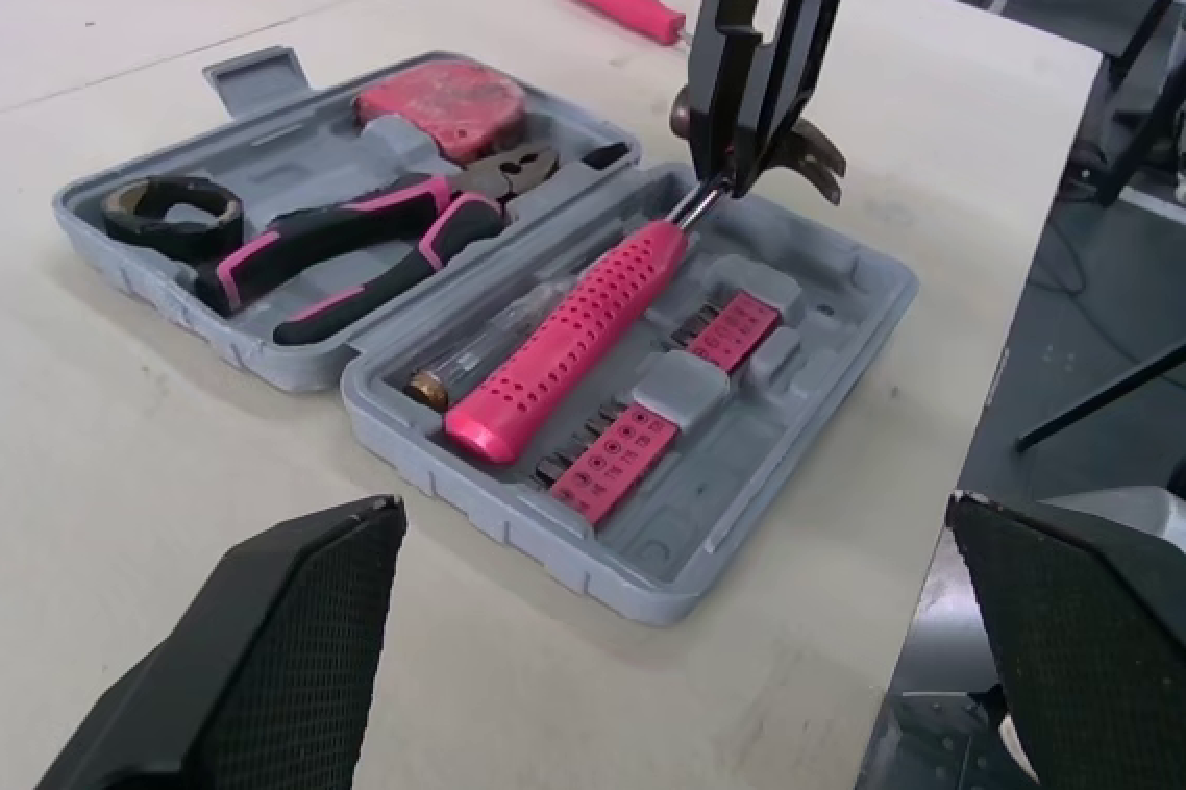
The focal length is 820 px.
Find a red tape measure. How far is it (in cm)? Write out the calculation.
Position in the image: (436, 103)
Edge pixels: (385, 78), (517, 134)
Size in the image = sqrt((517 - 385)^2 + (134 - 78)^2) = 143 px
Actual size: about 6.2 cm
Depth = focal length * actual size / size in the image = 820 * 6.2 / 143 = 35.6 cm
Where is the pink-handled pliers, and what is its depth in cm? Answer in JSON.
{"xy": [359, 242], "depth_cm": 28.1}
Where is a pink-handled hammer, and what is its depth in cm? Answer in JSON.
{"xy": [567, 336], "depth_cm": 24.2}
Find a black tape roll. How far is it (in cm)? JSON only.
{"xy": [171, 205], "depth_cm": 27.4}
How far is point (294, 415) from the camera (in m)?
0.232
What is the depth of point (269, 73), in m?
0.317
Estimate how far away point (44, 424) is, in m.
0.220
